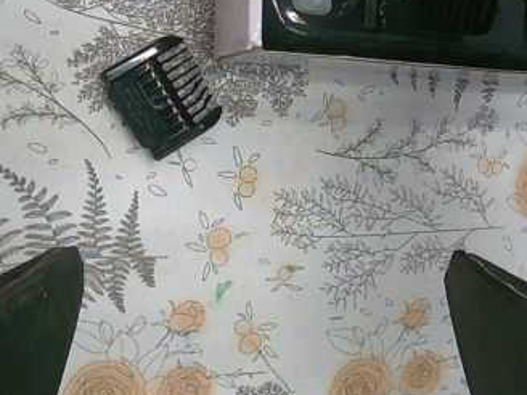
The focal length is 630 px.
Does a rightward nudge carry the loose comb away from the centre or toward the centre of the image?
toward the centre
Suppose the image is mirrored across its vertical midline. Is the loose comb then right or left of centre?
right
